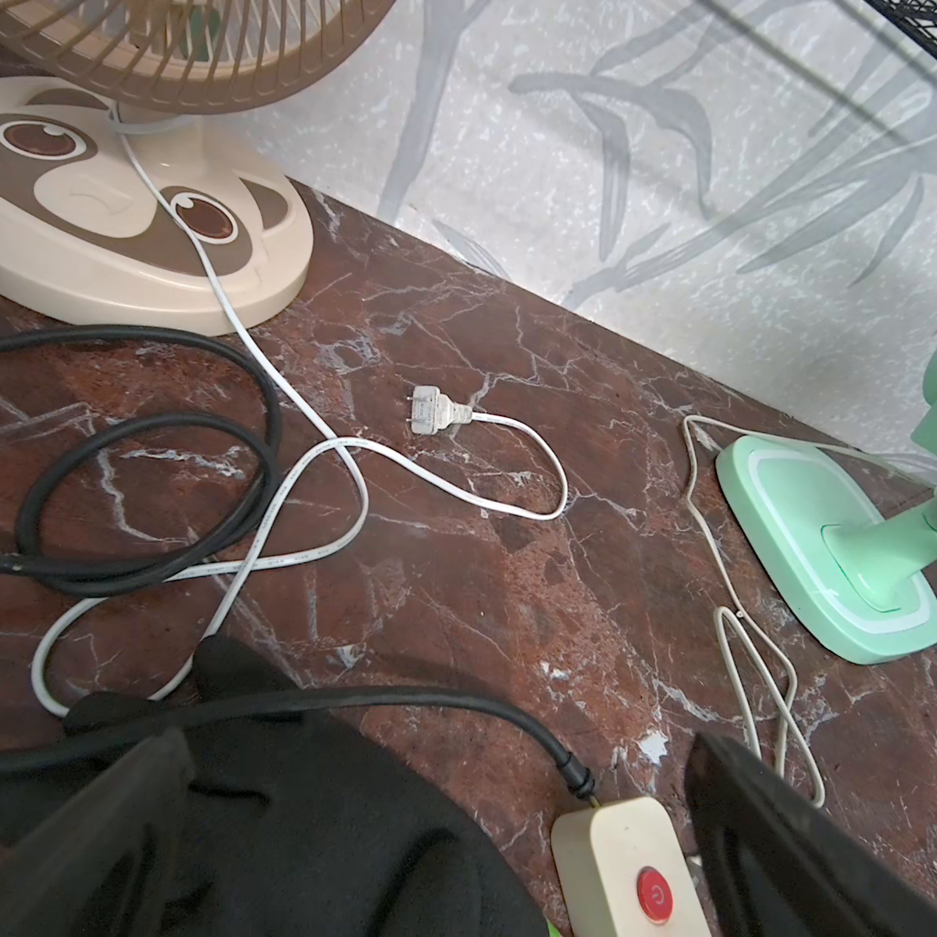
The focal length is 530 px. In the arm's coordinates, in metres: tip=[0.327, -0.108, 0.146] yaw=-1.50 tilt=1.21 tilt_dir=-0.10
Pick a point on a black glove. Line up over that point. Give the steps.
Black glove: pixel (326, 844)
Spot straight below the gripper: (290, 849)
Gap right in the picture ≈ 0.013 m
Gap up in the picture ≈ 0.002 m
Picture right, in the arm's axes = (cos(yaw), sin(yaw)) = (cos(-1.50), sin(-1.50)) = (0.071, -0.997)
Picture up, in the arm's axes = (-sin(yaw), cos(yaw)) = (0.997, 0.071)
Move = gap right * picture right + gap up * picture up = 0.013 * (0.071, -0.997) + 0.002 * (0.997, 0.071) = (0.003, -0.013) m
Target = tip + move = (0.327, -0.108) + (0.003, -0.013) = (0.330, -0.121) m
Distance to move = sqrt(0.003^2 + (-0.013)^2) = 0.013 m
Lined up before moving (within 0.02 m)? 0.013 < 0.02, so yes
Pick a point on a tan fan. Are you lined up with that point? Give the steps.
Tan fan: pixel (40, 209)
Spot straight below the gripper: (290, 849)
Gap right in the picture ≈ -0.180 m
Gap up in the picture ≈ 0.252 m
Picture right, in the arm's axes = (cos(yaw), sin(yaw)) = (cos(-1.50), sin(-1.50)) = (0.071, -0.997)
Picture up, in the arm's axes = (-sin(yaw), cos(yaw)) = (0.997, 0.071)
Move = gap right * picture right + gap up * picture up = -0.180 * (0.071, -0.997) + 0.252 * (0.997, 0.071) = (0.238, 0.197) m
Target = tip + move = (0.327, -0.108) + (0.238, 0.197) = (0.565, 0.089) m
Distance to move = sqrt(0.238^2 + 0.197^2) = 0.309 m
Lined up (within 0.02 m)? 0.309 >= 0.02, so no
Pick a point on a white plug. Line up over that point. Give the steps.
White plug: pixel (436, 411)
Spot straight below the gripper: (290, 849)
Gap right in the picture ≈ 0.051 m
Gap up in the picture ≈ 0.213 m
Picture right, in the arm's axes = (cos(yaw), sin(yaw)) = (cos(-1.50), sin(-1.50)) = (0.071, -0.997)
Picture up, in the arm's axes = (-sin(yaw), cos(yaw)) = (0.997, 0.071)
Move = gap right * picture right + gap up * picture up = 0.051 * (0.071, -0.997) + 0.213 * (0.997, 0.071) = (0.216, -0.036) m
Target = tip + move = (0.327, -0.108) + (0.216, -0.036) = (0.543, -0.144) m
Distance to move = sqrt(0.216^2 + (-0.036)^2) = 0.219 m
Lined up before moving (within 0.02 m)? 0.219 >= 0.02, so no
